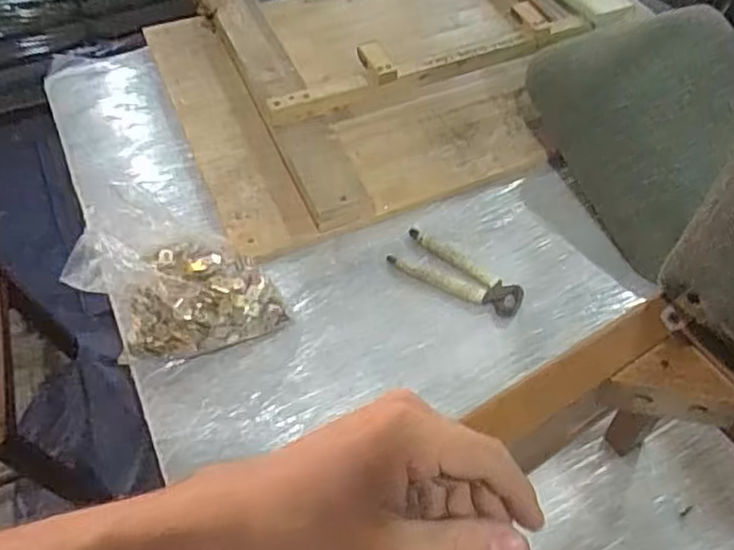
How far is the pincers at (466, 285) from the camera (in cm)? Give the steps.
Endpoints: (391, 254), (508, 318)
Actual size ≈ 19.1 cm
Apparent size = √((508 - 391)² + (318 - 254)²) = 133 px
Focal length ≈ 640 px
Depth = focal length · actual size / apparent size = 640 · 19.1 / 133 = 91.9 cm
